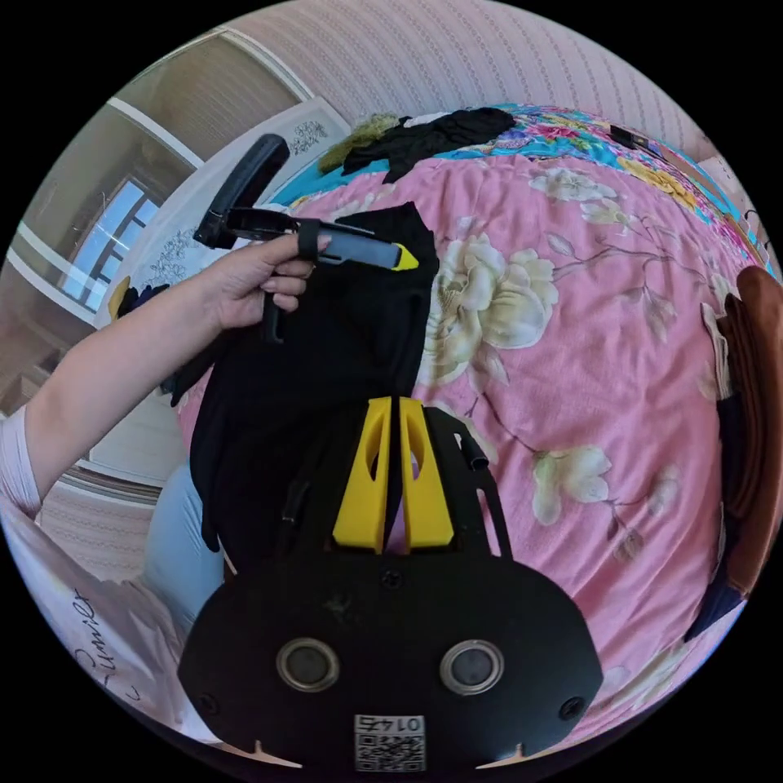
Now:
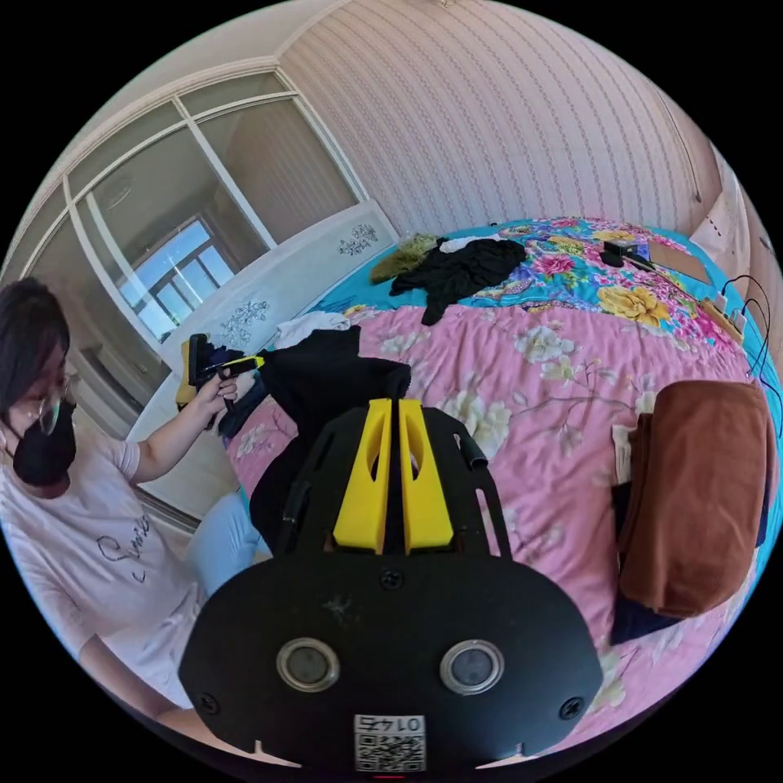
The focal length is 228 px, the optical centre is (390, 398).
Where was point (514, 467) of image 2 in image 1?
[583, 359]
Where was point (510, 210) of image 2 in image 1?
[489, 95]
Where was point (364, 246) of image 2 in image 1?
[311, 144]
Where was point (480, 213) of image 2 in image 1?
[452, 97]
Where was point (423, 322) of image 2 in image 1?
[385, 182]
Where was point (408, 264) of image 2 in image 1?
[363, 144]
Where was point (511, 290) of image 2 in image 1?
[505, 145]
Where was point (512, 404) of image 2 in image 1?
[551, 253]
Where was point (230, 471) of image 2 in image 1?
hidden
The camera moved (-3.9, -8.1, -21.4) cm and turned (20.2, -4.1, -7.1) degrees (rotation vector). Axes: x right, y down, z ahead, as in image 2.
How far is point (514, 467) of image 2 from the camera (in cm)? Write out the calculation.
Same point in image 1: (583, 359)
Lens distortion: too large to triangulate
Depth ≈ 35.2 cm
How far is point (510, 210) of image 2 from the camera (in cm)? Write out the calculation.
Same point in image 1: (489, 95)
Lens distortion: too large to triangulate
Depth ≈ 121.5 cm
